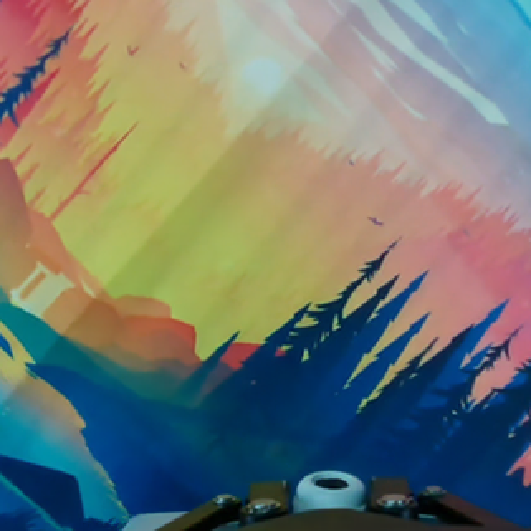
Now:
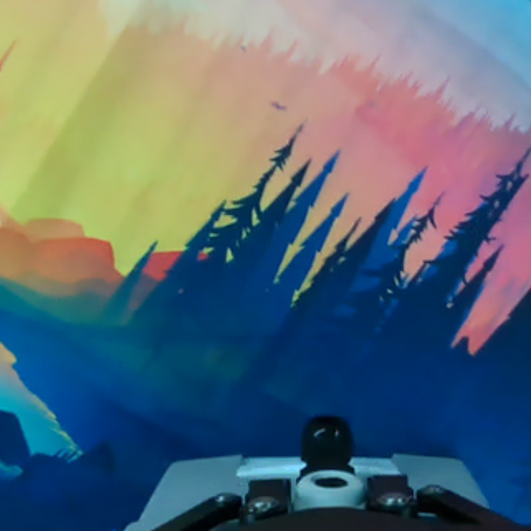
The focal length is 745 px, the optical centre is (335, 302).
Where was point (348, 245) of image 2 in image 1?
[421, 362]
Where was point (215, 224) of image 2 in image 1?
[297, 323]
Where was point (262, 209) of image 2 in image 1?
[344, 316]
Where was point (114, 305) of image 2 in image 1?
[189, 387]
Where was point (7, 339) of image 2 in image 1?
[80, 405]
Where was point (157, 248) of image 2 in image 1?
[238, 339]
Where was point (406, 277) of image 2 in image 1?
[472, 401]
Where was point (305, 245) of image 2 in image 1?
[380, 356]
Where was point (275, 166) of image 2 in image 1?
[363, 277]
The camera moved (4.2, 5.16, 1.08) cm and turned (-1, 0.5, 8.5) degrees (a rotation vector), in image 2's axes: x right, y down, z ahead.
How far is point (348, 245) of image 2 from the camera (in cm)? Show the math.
In image 1: (421, 362)
Lens distortion: small
With the camera's turn undone = (421, 362) rotated by (1, -0.5, -8.5) degrees = (421, 336)
Shift in y = 336 - 245 = 91 px
Pixels from centre = 336 - 302 = 34 px
Depth = (focal length * move down - pixels from centre * move ahead) / shift = (745 * 5.16 - 34 * 1.08) / 91 = (3844.2 - 36.72) / 91 = 3807.48 / 91 = 41.8 cm
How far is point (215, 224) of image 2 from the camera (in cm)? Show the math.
In image 1: (297, 323)
Lens distortion: small
With the camera's turn undone = (297, 323) rotated by (1, -0.5, -8.5) degrees = (293, 316)
Shift in y = 316 - 224 = 92 px
Pixels from centre = 316 - 302 = 14 px
Depth = (focal length * move down - pixels from centre * move ahead) / shift = (745 * 5.16 - 14 * 1.08) / 92 = (3844.2 - 15.12) / 92 = 3829.08 / 92 = 41.6 cm
